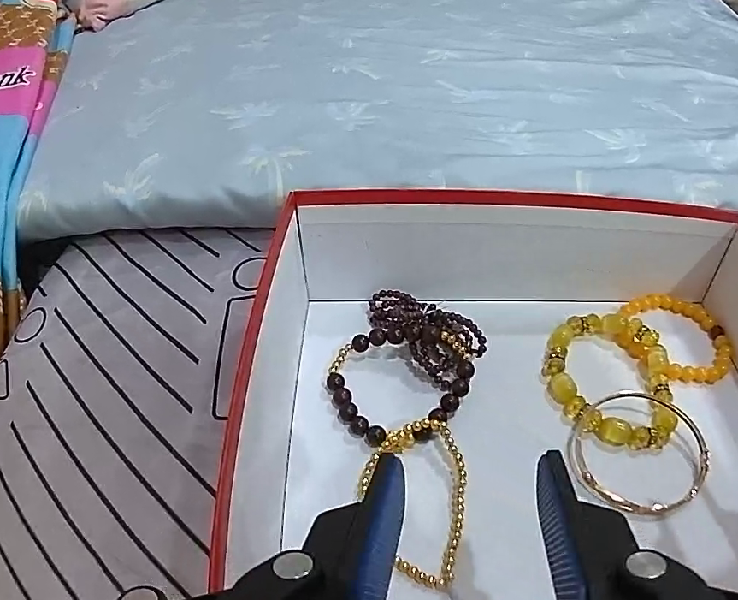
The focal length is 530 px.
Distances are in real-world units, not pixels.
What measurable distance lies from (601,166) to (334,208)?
182 millimetres

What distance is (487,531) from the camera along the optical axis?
176 millimetres

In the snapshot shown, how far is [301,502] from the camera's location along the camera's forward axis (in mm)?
189

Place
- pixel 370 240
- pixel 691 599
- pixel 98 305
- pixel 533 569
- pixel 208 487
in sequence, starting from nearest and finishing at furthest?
1. pixel 691 599
2. pixel 533 569
3. pixel 208 487
4. pixel 370 240
5. pixel 98 305

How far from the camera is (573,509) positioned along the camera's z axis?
0.291 feet

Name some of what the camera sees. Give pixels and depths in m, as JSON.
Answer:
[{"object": "blue quilt", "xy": [469, 72], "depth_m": 0.415}, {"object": "red-rimmed box", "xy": [512, 203], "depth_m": 0.228}]

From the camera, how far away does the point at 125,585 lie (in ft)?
0.532

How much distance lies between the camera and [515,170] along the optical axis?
0.292 metres

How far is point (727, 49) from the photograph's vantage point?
63.9cm

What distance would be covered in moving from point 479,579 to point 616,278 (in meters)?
0.169

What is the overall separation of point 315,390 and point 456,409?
2.43 inches

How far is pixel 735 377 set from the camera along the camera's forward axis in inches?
8.66

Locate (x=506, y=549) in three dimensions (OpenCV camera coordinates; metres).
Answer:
(0.047, 0.091, 0.171)

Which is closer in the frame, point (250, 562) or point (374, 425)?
point (250, 562)

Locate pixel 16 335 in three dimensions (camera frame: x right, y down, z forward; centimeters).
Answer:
(-20.8, 1.6, 25.7)

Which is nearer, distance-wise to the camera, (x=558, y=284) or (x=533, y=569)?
(x=533, y=569)

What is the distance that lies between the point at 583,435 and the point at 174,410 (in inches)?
7.01

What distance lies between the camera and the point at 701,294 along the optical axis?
25.5 centimetres
